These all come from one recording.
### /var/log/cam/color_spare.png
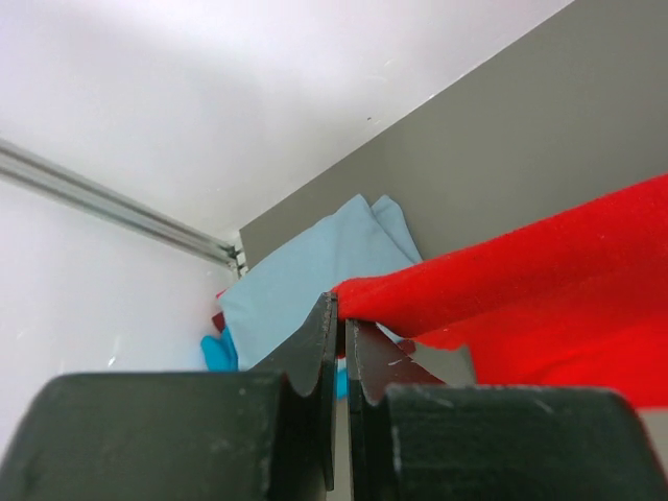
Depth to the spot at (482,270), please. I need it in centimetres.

12.1

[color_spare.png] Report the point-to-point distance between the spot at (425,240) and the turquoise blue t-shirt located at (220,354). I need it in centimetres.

31.7

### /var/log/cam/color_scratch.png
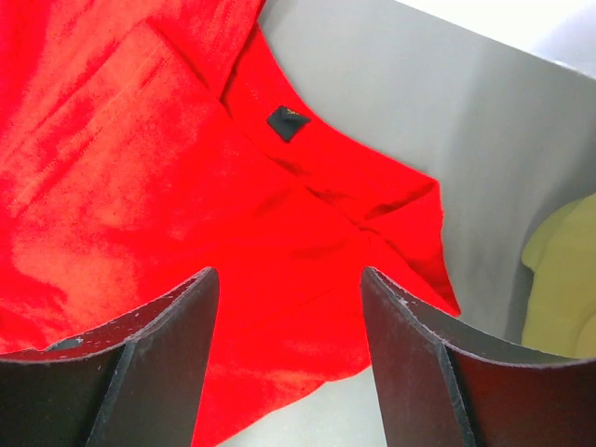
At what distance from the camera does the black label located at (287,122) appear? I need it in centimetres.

19.6

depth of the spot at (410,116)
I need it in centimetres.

20.0

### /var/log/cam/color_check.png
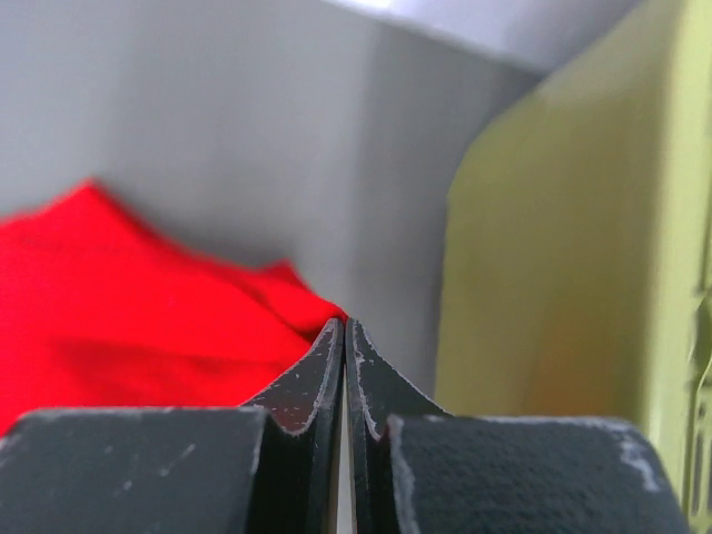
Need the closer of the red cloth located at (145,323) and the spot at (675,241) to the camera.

spot at (675,241)

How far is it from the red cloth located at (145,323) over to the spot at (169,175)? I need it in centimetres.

8.0

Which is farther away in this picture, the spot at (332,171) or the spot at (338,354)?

spot at (332,171)

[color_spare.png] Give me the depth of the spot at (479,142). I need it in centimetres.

53.0

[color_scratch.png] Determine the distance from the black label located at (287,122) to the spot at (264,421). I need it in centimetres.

16.7

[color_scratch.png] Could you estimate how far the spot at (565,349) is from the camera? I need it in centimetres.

16.2

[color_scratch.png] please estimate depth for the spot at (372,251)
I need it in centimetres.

20.1

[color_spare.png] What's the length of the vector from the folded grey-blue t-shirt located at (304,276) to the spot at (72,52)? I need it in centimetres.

33.3

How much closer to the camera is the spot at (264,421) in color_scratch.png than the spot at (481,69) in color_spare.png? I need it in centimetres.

35.9

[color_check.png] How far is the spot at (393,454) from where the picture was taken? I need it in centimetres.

3.3

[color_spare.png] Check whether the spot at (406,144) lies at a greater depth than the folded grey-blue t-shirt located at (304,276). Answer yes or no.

yes

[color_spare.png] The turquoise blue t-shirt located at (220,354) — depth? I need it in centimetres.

55.9

